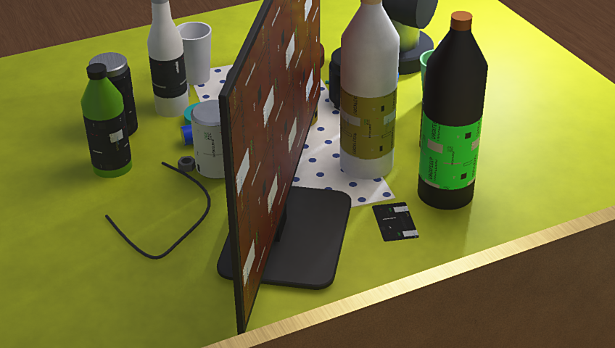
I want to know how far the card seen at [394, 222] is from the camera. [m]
1.46 meters.

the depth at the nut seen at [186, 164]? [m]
1.56 meters.

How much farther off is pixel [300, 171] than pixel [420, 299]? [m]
0.55 meters.

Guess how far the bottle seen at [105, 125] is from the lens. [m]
1.50 meters.

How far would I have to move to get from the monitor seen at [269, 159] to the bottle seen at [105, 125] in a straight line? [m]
0.39 meters.

